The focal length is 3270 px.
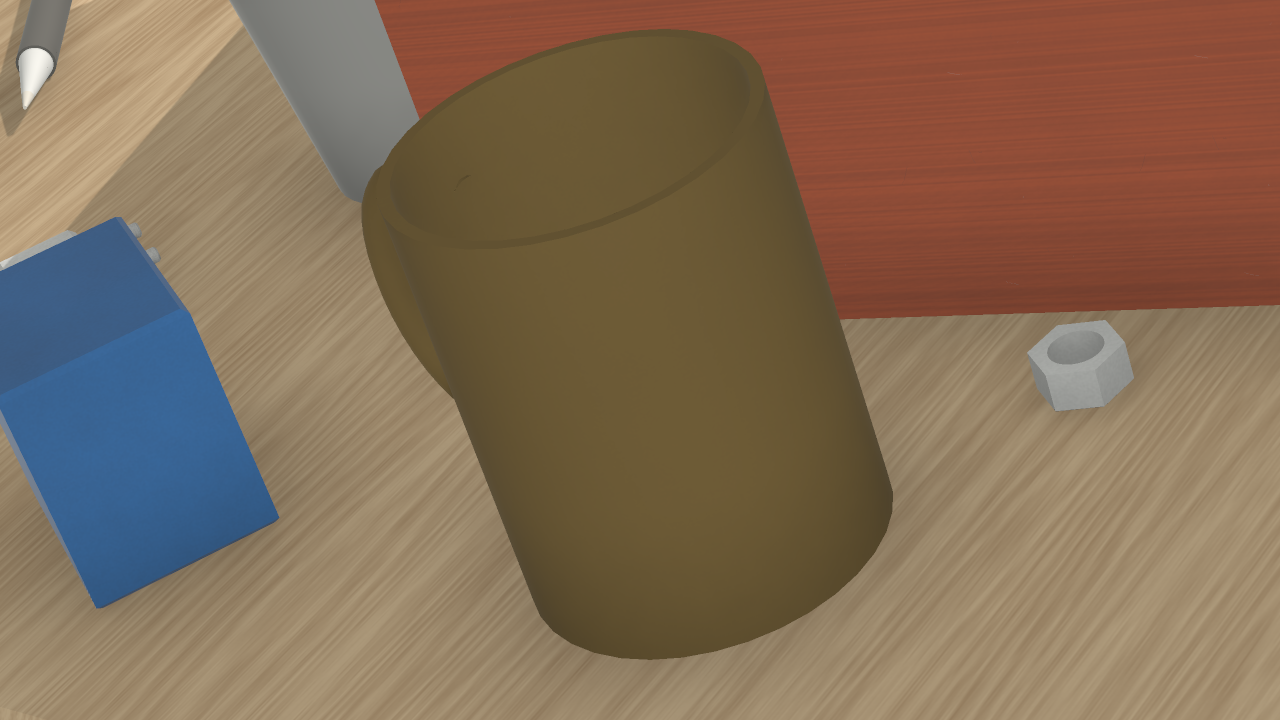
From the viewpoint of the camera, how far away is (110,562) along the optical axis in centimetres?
76.6

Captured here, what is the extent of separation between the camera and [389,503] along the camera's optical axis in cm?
77.3

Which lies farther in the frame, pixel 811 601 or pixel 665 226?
pixel 811 601

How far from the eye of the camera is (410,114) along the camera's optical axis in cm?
87.9

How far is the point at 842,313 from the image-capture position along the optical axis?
781mm

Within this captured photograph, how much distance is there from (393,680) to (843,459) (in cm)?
11.2

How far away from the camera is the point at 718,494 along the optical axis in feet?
2.195

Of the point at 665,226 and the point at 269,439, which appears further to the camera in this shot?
the point at 269,439

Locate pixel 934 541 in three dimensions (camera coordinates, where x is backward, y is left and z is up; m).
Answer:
(-0.698, -0.063, -0.039)

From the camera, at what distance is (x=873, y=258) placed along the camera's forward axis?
768mm

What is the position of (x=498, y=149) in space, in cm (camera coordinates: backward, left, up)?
(-70.8, 3.1, 4.6)

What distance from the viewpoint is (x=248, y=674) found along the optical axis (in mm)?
732

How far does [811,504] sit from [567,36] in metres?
0.142

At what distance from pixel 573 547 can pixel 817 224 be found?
125 millimetres

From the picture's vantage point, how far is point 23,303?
0.774m

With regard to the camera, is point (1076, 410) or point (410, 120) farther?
point (410, 120)

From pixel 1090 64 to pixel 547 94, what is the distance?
0.119 meters
